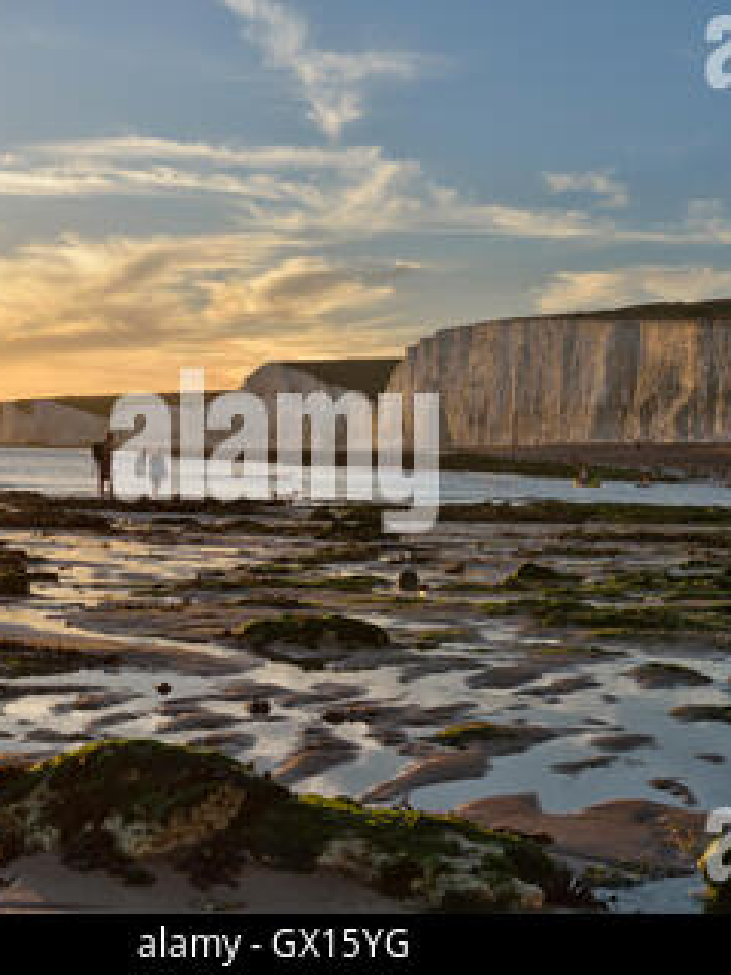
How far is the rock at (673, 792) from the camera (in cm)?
718.8
